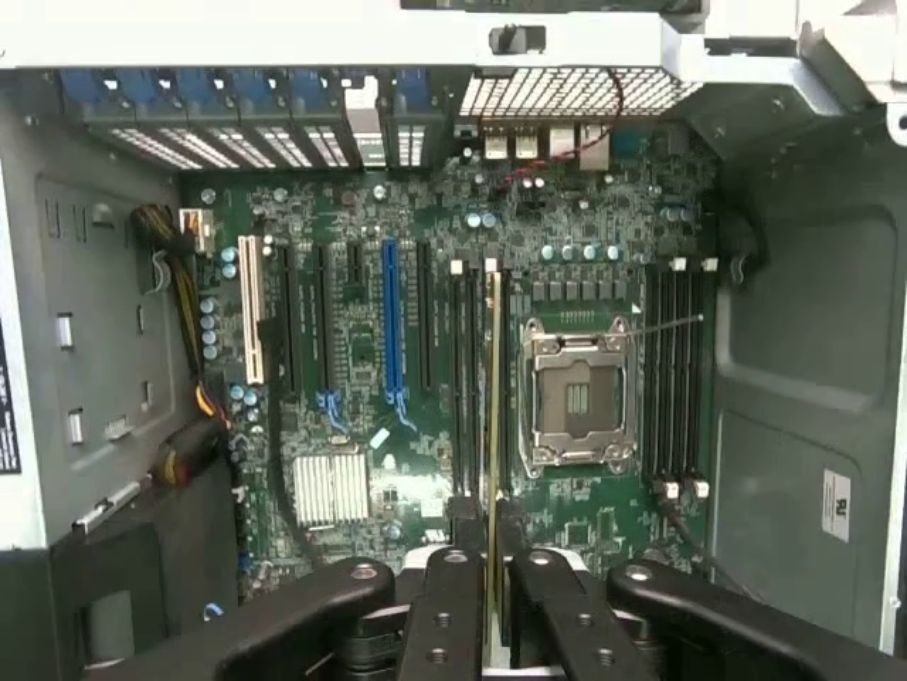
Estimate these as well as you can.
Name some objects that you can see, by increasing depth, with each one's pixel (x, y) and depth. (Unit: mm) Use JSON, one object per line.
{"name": "black cable bundle", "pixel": [156, 223], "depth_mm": 267}
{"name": "black cable bundle", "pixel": [187, 451], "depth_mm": 283}
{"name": "green motherboard", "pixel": [364, 331], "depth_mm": 349}
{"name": "silver heatsink", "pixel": [332, 488], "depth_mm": 351}
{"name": "silver CPU socket", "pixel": [577, 392], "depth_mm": 361}

